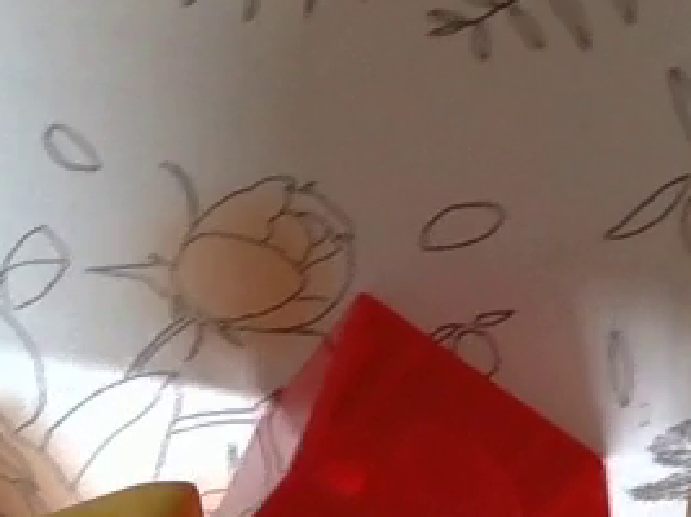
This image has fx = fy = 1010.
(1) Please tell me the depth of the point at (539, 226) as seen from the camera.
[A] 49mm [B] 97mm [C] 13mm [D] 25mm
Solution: [B] 97mm
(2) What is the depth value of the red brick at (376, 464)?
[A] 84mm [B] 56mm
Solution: [A] 84mm
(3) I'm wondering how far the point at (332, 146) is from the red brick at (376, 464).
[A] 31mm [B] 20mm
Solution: [A] 31mm
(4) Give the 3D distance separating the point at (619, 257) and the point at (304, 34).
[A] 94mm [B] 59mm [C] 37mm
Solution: [C] 37mm
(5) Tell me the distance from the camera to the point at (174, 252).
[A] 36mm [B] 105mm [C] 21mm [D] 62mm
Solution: [B] 105mm
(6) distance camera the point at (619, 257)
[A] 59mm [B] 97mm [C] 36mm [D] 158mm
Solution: [B] 97mm
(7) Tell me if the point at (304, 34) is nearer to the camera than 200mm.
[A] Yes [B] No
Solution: [A] Yes
